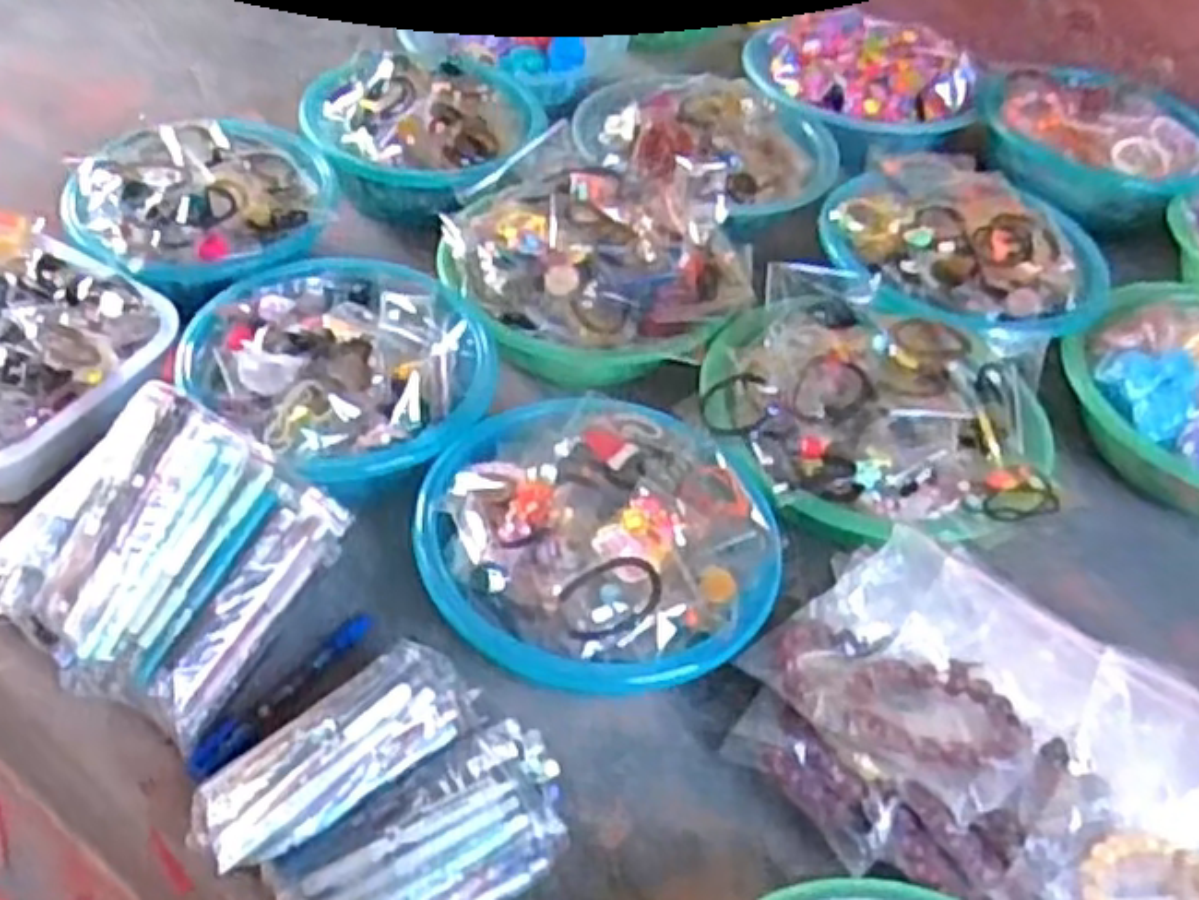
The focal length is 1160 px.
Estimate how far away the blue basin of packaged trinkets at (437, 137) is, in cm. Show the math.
Opposite edges: (356, 207), (510, 77)
Actual size ≈ 19.0 cm
Size in the image = √((510 - 356)² + (207 - 77)²) = 202 px
Depth = focal length × actual size / size in the image = 1160 × 19.0 / 202 = 109.1 cm
